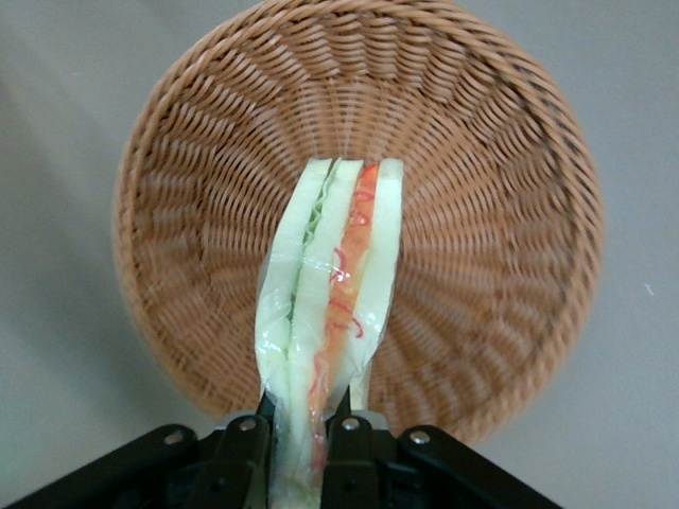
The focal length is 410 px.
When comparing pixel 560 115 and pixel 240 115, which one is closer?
pixel 560 115

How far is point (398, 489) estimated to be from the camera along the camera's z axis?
10.6 cm

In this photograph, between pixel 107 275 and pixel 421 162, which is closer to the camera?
pixel 421 162

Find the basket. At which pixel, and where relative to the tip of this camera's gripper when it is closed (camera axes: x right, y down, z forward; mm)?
(488, 212), offset (109, -84, 108)

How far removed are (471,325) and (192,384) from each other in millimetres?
197

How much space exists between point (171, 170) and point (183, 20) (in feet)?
0.345

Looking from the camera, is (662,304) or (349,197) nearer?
(349,197)

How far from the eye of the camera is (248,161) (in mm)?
284

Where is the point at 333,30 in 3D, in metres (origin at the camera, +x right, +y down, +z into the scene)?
(-0.005, -0.129, 0.230)

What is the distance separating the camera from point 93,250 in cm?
32.4

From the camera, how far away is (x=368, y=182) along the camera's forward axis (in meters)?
0.178

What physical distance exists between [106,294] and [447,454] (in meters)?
0.316

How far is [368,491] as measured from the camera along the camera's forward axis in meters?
0.084

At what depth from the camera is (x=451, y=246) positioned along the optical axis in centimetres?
27.8

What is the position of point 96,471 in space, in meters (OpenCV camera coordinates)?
(-0.058, 0.050, 0.096)

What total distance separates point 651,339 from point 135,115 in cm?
40.5

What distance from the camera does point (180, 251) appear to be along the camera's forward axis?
0.957 feet

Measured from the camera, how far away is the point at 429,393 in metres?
0.287
